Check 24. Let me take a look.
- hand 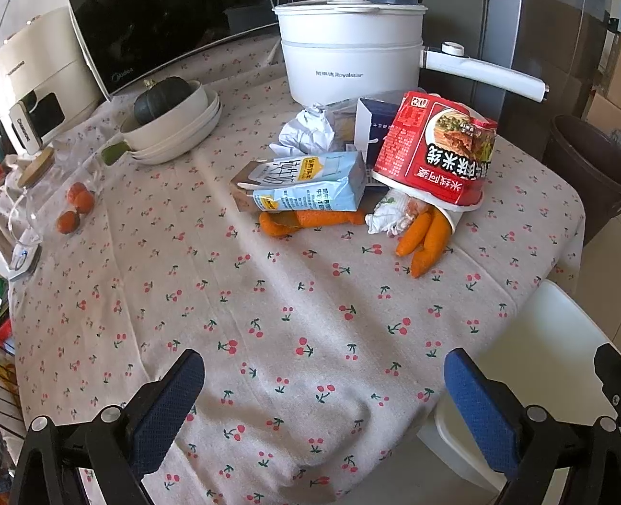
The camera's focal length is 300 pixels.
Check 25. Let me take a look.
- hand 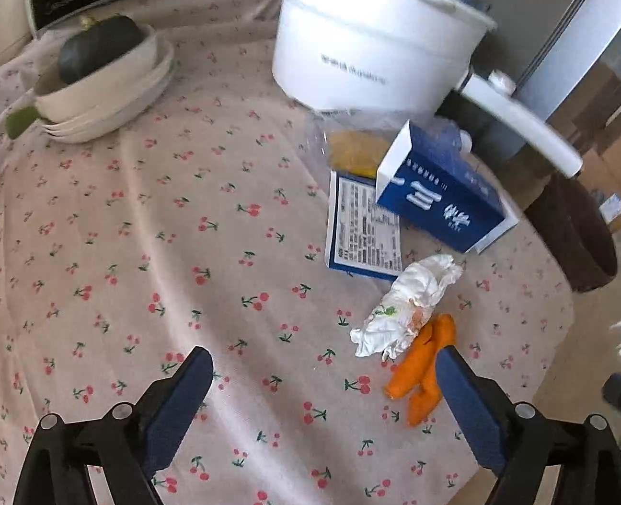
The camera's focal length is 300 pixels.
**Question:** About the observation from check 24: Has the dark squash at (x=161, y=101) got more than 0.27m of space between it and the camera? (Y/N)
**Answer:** Y

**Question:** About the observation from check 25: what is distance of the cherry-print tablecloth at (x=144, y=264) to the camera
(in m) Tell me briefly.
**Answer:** Approximately 0.196m.

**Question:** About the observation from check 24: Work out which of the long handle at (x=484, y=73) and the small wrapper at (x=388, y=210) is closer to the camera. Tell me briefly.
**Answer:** It looks like the small wrapper is nearer.

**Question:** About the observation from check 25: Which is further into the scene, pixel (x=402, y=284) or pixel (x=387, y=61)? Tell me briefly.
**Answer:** Pixel (x=387, y=61) is deeper.

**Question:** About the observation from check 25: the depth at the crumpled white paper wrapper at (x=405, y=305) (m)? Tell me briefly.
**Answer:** That's 0.179m.

